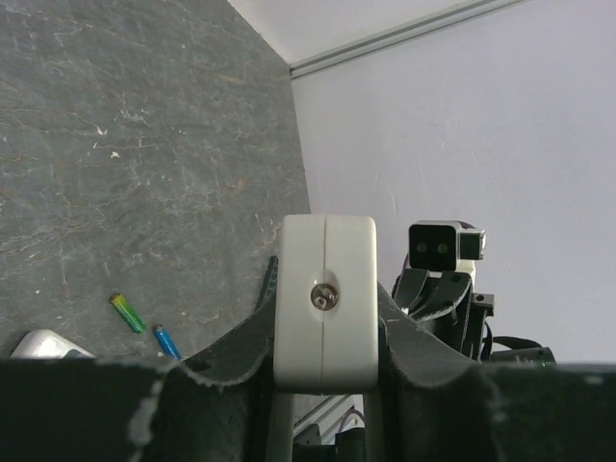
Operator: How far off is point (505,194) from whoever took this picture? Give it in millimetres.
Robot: The depth is 791mm.
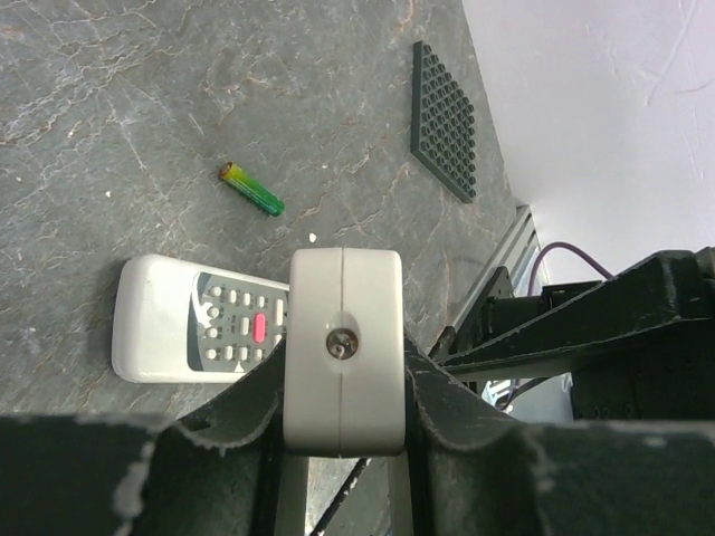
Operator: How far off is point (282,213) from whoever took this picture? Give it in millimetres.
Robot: The depth is 296mm.
